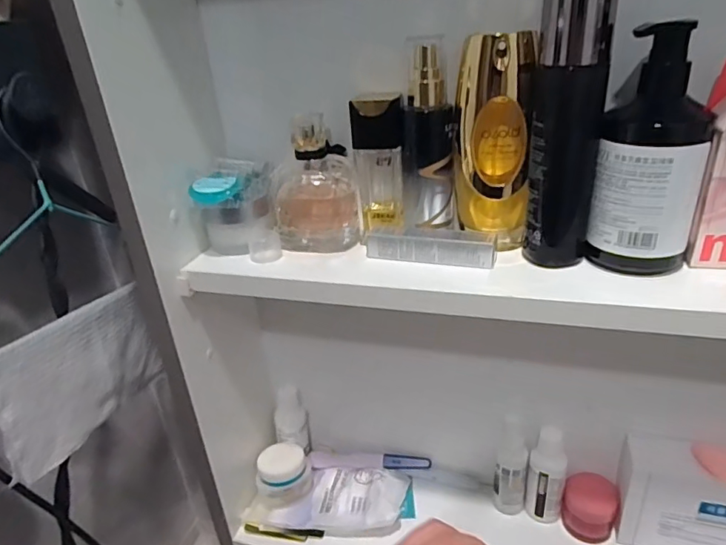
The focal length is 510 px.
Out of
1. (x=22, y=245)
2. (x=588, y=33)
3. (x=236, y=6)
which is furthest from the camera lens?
(x=22, y=245)

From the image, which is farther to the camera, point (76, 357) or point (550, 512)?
point (550, 512)

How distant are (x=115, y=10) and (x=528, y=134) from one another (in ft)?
0.91

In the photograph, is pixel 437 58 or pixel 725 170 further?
pixel 437 58

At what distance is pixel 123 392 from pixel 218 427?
9.3 centimetres

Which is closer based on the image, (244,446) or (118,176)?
(118,176)

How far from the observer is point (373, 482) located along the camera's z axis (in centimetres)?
51.8

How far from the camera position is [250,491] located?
1.723ft

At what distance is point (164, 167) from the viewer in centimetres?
37.5

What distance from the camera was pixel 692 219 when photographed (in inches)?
12.58

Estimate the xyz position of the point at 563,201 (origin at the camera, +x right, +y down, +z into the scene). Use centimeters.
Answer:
(13.2, -4.7, 33.4)

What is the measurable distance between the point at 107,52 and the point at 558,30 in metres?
0.27

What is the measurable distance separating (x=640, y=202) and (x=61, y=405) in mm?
437

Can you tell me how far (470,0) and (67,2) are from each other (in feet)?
0.82

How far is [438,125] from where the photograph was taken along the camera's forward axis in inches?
14.27

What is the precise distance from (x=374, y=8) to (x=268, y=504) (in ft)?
1.56

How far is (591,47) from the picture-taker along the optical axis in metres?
0.29

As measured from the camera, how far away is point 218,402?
18.16 inches

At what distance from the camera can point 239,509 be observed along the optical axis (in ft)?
1.68

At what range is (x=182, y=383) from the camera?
41.1cm

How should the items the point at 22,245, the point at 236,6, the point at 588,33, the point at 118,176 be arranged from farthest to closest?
1. the point at 22,245
2. the point at 236,6
3. the point at 118,176
4. the point at 588,33

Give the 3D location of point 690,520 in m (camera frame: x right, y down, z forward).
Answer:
(0.279, 0.212, 0.425)

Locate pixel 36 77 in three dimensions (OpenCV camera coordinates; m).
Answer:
(-0.252, -0.150, 0.395)
